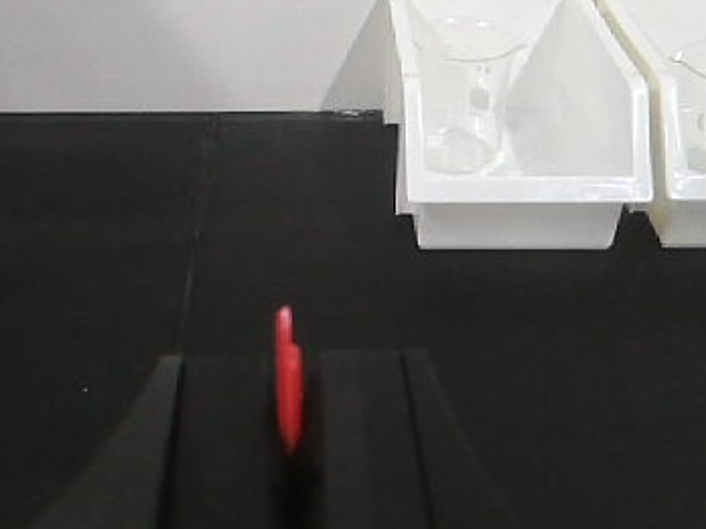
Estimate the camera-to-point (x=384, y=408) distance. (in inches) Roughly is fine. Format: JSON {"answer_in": 4}
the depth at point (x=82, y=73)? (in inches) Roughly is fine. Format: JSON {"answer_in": 32}
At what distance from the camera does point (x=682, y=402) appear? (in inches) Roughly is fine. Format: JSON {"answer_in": 23}
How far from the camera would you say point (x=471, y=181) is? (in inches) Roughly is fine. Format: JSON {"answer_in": 25}
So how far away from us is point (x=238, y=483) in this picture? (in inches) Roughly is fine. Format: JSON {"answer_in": 4}
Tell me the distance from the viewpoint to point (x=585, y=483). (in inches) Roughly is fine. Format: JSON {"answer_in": 21}
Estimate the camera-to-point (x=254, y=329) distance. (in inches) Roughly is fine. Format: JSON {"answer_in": 24}
